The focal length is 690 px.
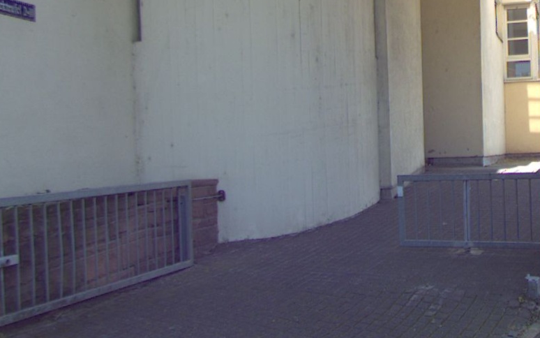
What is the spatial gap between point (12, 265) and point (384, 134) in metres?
5.51

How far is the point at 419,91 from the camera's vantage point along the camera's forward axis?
37.0 feet

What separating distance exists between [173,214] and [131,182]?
2.06ft

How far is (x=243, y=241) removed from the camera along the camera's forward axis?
8.18m

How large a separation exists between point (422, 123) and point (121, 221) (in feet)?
20.9

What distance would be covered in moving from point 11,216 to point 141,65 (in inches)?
133

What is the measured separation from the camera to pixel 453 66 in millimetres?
12891

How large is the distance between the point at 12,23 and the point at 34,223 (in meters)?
2.14

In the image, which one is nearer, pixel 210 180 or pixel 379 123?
pixel 210 180

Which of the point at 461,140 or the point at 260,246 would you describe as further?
the point at 461,140

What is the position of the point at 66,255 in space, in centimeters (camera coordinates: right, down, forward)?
(-156, 65, 590)

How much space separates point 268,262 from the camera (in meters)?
7.14

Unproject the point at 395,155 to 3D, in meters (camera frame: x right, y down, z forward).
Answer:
(1.77, -0.18, 9.69)

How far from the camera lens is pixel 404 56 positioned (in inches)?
408

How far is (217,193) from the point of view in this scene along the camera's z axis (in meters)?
8.21

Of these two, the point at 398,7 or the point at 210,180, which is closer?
the point at 210,180

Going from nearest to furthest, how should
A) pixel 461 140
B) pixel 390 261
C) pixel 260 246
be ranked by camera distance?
pixel 390 261 → pixel 260 246 → pixel 461 140

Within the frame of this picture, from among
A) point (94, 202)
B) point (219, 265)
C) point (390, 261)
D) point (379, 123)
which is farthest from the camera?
point (379, 123)

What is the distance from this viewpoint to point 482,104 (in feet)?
41.8

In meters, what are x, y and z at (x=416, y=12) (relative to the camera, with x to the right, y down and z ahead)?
(2.42, -2.49, 11.22)

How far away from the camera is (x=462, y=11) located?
12.8 metres

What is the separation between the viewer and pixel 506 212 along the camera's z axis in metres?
7.77

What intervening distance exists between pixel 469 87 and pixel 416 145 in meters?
2.60
